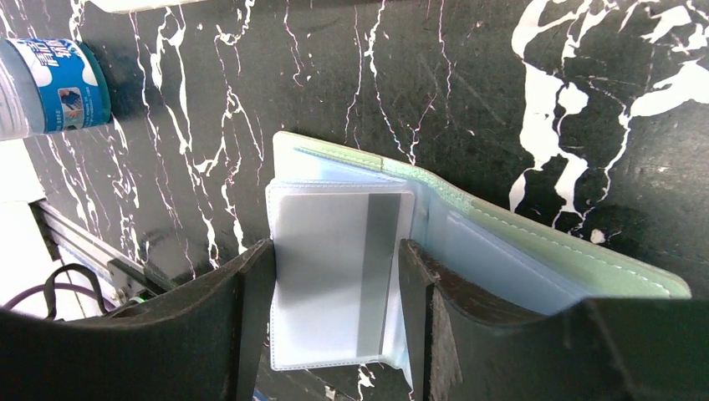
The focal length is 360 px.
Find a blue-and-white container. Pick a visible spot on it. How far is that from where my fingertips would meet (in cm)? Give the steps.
Where the fingertips would meet: at (335, 247), depth ≈ 14.9 cm
Blue-and-white container: at (55, 100), depth ≈ 24.4 cm
Ahead = object depth − fingertip depth = 24.4 − 14.9 = 9.5 cm
Right of the fingertips ≈ -19.6 cm
Down from the fingertips ≈ -8.8 cm
Straight-line distance = √(ahead² + right² + down²) = √(9.5² + (-19.6)² + (-8.8)²) = 23.5 cm
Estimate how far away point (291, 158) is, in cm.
17.7
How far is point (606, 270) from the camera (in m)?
0.105
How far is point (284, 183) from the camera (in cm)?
13.5
